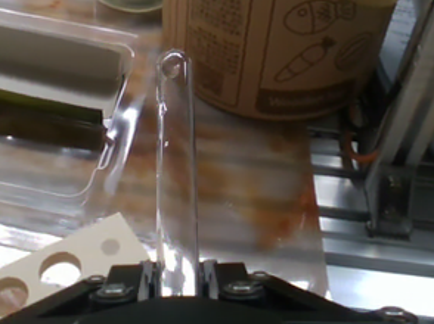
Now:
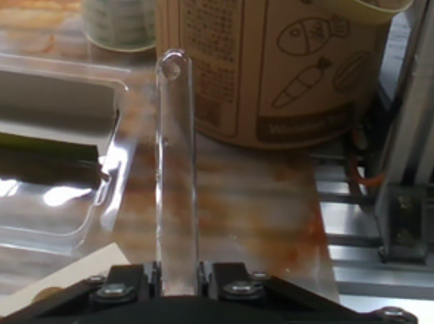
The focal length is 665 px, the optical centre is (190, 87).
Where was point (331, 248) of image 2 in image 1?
[321, 219]
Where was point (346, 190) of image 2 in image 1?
[338, 164]
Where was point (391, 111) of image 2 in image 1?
[390, 94]
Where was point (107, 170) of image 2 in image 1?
[111, 135]
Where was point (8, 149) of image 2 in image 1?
[14, 106]
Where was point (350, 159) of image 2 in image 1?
[345, 134]
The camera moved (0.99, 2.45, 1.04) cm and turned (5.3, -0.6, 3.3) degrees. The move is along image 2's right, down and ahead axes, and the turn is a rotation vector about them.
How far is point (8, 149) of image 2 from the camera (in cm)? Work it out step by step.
Same point in image 1: (14, 106)
Lens distortion: small
With the camera's turn undone = (14, 106) rotated by (-5.3, 0.6, -3.3) degrees = (23, 178)
Shift in y = 178 - 149 = 29 px
Pixels from centre = 178 - 87 = 91 px
Depth = (focal length × move down - pixels from centre × move ahead) / shift = (665 × 2.45 - 91 × 1.04) / 29 = (1629.25 - 94.64) / 29 = 1534.61 / 29 = 52.9 cm
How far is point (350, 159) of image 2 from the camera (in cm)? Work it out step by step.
Same point in image 1: (345, 134)
Lens distortion: small
With the camera's turn undone = (345, 134) rotated by (-5.3, 0.6, -3.3) degrees = (358, 187)
Shift in y = 187 - 159 = 28 px
Pixels from centre = 187 - 87 = 100 px
Depth = (focal length × move down - pixels from centre × move ahead) / shift = (665 × 2.45 - 100 × 1.04) / 28 = (1629.25 - 104) / 28 = 1525.25 / 28 = 54.5 cm
